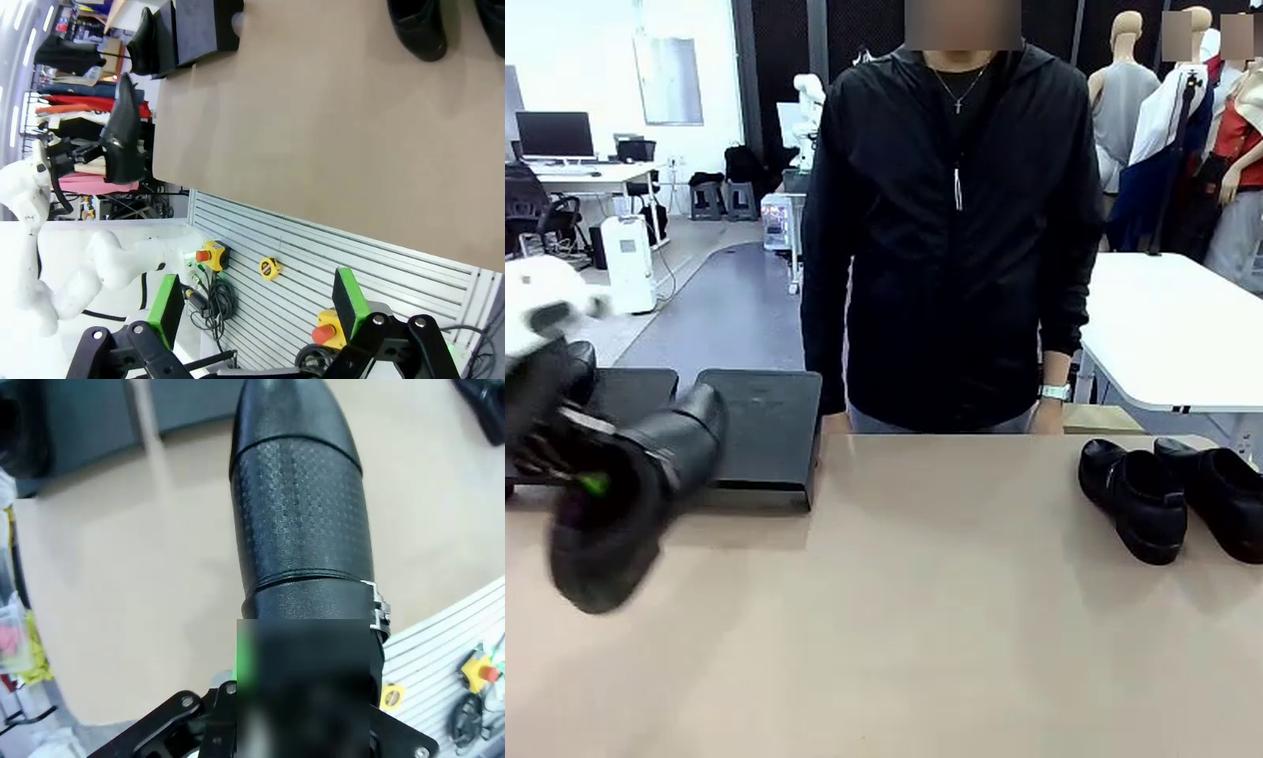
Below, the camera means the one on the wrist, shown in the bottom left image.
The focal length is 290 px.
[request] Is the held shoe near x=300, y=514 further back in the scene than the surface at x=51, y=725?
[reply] No
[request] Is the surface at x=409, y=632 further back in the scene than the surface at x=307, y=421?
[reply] Yes
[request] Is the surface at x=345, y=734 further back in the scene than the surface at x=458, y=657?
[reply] No
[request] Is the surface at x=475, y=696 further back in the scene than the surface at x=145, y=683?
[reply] Yes
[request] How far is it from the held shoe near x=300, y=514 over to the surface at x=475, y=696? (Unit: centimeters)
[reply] Approx. 80.2 cm
